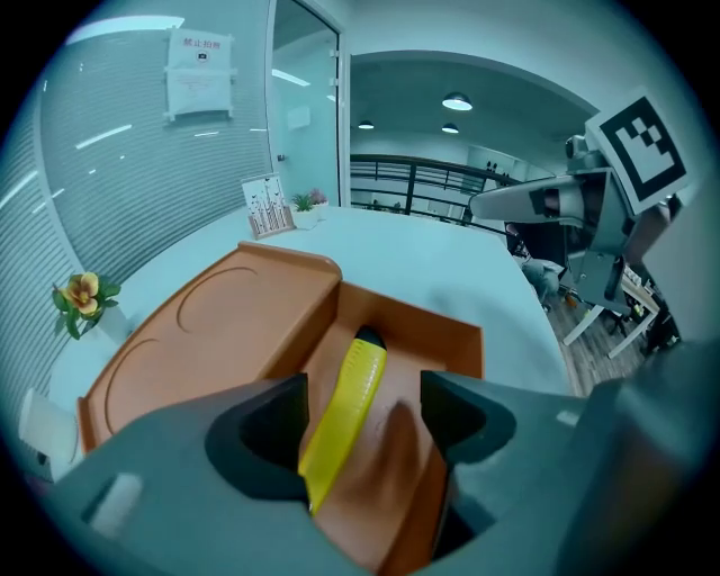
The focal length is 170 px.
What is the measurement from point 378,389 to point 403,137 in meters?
6.486

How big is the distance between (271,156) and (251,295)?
1.132m

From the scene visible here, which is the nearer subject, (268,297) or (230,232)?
(268,297)

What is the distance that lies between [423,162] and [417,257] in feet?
5.812

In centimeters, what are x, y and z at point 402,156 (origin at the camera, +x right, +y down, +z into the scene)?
(41.1, -140.3, 147.4)

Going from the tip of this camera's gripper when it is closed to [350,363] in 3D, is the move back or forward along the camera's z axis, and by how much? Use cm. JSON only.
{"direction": "forward", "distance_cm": 1.9}

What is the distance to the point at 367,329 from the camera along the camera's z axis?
6.27 inches

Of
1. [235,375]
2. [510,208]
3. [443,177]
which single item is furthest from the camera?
[443,177]

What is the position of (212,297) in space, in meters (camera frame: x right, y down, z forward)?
(-0.129, 0.005, 0.118)

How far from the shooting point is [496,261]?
0.298 m

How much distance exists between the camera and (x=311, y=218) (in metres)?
0.376

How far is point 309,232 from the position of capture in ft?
1.220

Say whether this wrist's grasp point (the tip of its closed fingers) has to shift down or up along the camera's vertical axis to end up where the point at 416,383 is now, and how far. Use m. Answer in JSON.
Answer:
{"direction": "down", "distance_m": 0.025}

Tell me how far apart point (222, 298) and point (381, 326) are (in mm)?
143

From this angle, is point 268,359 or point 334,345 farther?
point 334,345

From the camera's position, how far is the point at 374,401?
12.1 centimetres

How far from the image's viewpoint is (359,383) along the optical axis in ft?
0.385

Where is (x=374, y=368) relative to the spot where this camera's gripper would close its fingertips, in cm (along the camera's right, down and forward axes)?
(0.1, 0.7, 1.7)

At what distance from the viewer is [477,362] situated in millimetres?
98

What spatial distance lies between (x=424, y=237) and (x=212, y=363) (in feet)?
1.307

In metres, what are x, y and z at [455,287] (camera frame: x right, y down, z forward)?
(0.136, -0.006, 0.232)

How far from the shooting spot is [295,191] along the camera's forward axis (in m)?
1.762

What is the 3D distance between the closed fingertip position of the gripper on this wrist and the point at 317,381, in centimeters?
5.5

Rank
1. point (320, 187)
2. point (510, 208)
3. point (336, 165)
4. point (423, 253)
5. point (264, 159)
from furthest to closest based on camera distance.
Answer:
point (320, 187), point (336, 165), point (264, 159), point (423, 253), point (510, 208)

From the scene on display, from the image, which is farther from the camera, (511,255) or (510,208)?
(511,255)

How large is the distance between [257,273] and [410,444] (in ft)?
0.621

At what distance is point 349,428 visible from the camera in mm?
94
